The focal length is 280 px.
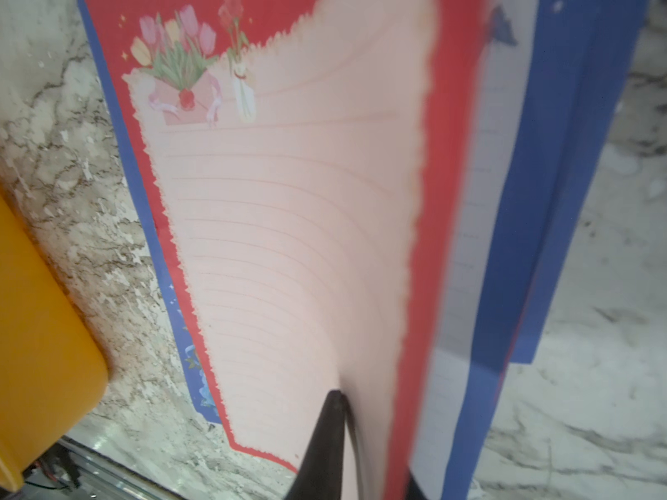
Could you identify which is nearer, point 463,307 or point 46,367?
point 463,307

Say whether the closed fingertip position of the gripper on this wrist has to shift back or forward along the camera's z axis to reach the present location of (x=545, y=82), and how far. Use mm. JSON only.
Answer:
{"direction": "back", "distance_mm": 23}

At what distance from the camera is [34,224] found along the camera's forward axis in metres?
0.209

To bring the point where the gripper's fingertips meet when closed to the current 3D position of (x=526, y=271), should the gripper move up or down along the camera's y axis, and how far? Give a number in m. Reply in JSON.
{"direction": "up", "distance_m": 0.043}

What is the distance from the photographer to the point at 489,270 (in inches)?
3.74

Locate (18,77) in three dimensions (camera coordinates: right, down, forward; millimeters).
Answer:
(-170, -87, 158)

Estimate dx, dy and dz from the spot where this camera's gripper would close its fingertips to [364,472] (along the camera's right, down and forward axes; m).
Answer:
(0.007, 0.027, 0.009)

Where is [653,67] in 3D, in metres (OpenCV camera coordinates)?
(0.078, -0.042, 0.065)

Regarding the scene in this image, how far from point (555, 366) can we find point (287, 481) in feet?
0.630

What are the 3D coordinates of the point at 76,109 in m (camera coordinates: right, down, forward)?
(-0.132, -0.068, 0.150)

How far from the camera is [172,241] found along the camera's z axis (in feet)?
0.511

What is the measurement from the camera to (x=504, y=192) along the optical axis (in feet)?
0.280

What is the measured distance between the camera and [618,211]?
0.077 metres

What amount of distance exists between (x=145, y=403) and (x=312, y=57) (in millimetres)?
286

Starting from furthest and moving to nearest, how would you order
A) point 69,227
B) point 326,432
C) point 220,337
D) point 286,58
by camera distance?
point 69,227, point 220,337, point 286,58, point 326,432

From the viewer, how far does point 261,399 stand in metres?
0.177

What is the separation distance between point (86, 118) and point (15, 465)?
0.195m

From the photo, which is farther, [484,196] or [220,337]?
[220,337]

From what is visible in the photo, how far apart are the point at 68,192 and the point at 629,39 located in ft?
0.857

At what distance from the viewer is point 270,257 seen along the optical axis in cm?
13.2

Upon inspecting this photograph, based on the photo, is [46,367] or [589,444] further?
[46,367]

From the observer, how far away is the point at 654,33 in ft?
0.206

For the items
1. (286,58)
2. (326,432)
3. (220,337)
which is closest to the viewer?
(326,432)

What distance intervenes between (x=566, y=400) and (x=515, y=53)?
11.3 centimetres

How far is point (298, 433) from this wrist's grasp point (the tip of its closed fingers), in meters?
0.099

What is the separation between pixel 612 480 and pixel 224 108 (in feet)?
0.678

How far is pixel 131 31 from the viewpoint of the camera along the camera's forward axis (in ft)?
0.385
